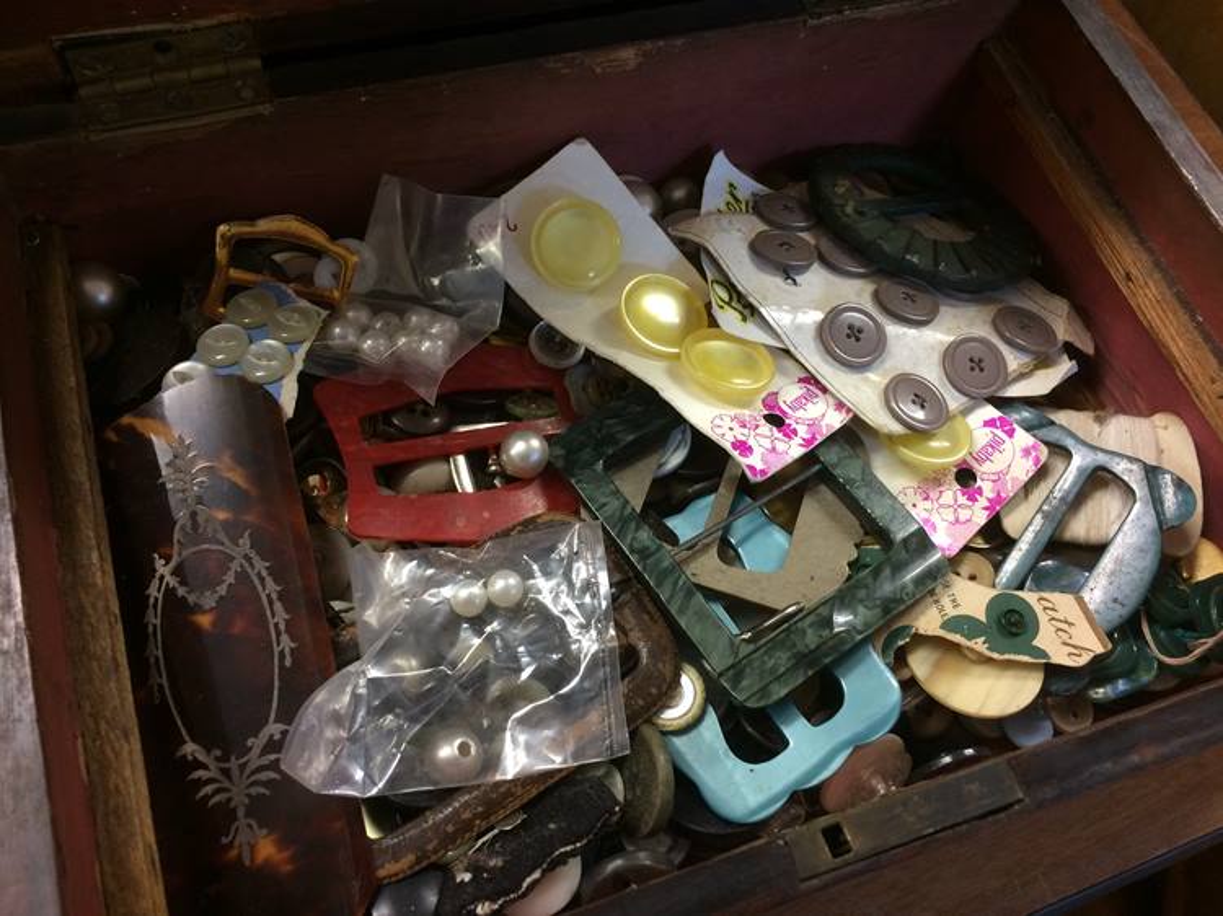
> Guess how far the plastic bag of white beads near (470, 669) is from the lens. Reply in plain English.
Estimated at 32.8 centimetres.
> i need the depth for the cardboard tag near (610, 339)
Reply in plain English.
Estimated at 35.6 centimetres.
> What's the camera depth reading for the amber tortoiseshell buckle near (276, 233)? Reply in plain English.
Depth: 33.8 centimetres.
